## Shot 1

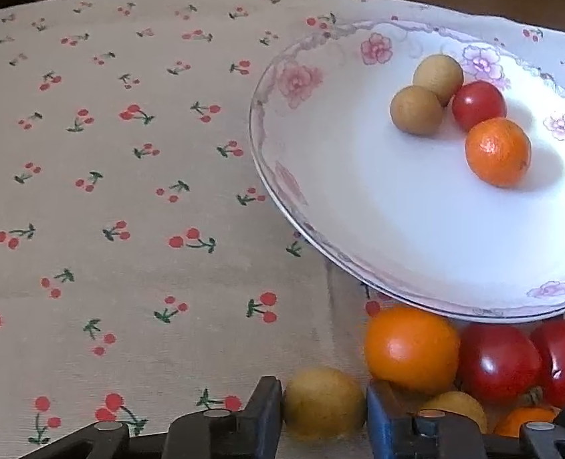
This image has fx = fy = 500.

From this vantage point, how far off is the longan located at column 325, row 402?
14.2 cm
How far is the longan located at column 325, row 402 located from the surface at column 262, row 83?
14.1 cm
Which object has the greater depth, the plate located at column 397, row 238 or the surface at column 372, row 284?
The plate located at column 397, row 238
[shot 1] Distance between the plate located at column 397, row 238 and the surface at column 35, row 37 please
26.2 cm
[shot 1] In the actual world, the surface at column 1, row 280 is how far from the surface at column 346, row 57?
20.0 cm
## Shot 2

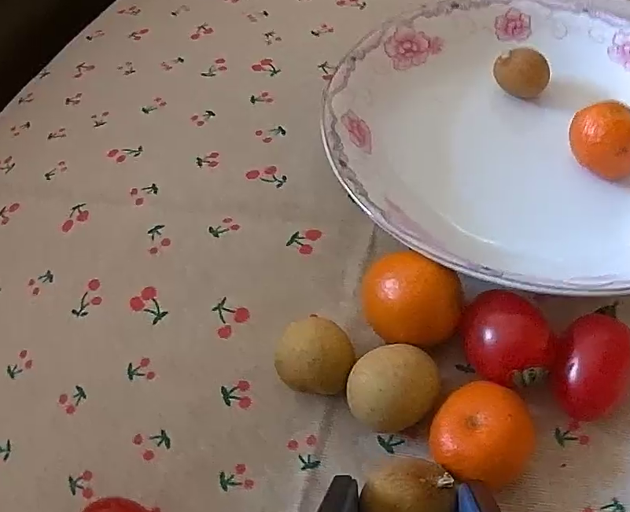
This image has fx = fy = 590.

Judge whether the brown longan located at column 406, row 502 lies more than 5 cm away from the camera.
Yep
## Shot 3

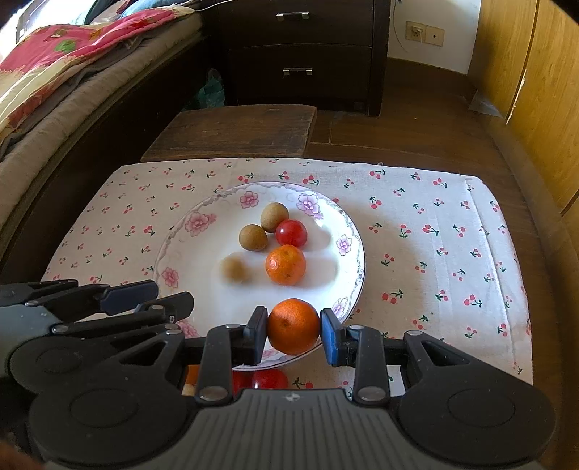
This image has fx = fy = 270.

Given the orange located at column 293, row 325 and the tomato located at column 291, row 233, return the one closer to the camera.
The orange
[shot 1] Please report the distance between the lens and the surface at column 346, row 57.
25.5 cm
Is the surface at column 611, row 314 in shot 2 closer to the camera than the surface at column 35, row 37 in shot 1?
Yep
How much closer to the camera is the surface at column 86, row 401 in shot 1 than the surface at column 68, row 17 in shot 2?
24.4 cm
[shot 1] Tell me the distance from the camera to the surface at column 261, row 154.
19.3 cm
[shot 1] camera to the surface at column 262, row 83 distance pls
21.8 cm
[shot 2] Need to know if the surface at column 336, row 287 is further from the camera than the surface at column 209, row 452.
Yep
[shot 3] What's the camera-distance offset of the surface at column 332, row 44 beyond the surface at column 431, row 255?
38.1 cm
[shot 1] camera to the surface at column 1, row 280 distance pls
18.6 cm
